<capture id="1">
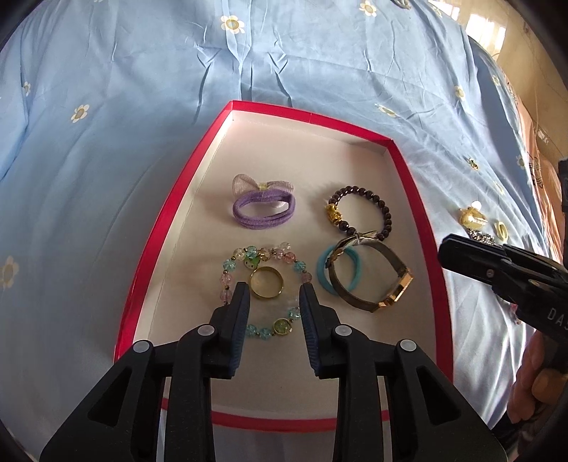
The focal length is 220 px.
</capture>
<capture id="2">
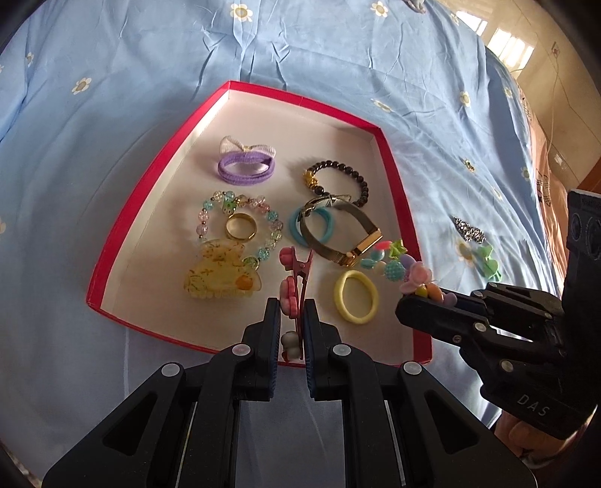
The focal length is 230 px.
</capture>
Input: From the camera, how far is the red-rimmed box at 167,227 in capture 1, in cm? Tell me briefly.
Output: 13.4 cm.
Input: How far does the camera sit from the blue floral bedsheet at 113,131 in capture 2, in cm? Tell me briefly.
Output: Depth: 18.8 cm.
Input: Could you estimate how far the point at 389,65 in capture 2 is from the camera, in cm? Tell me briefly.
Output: Estimated at 36.3 cm.
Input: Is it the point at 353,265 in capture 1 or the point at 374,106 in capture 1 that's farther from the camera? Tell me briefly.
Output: The point at 374,106 in capture 1.
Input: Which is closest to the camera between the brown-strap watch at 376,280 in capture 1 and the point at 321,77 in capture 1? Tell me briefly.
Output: The brown-strap watch at 376,280 in capture 1, it seems.
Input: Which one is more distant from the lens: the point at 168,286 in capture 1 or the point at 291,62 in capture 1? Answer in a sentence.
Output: That's the point at 291,62 in capture 1.
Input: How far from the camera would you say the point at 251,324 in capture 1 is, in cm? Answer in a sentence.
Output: It's roughly 12.5 cm from the lens.
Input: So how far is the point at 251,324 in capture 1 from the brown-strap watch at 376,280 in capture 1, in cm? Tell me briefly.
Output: Somewhere around 9.8 cm.
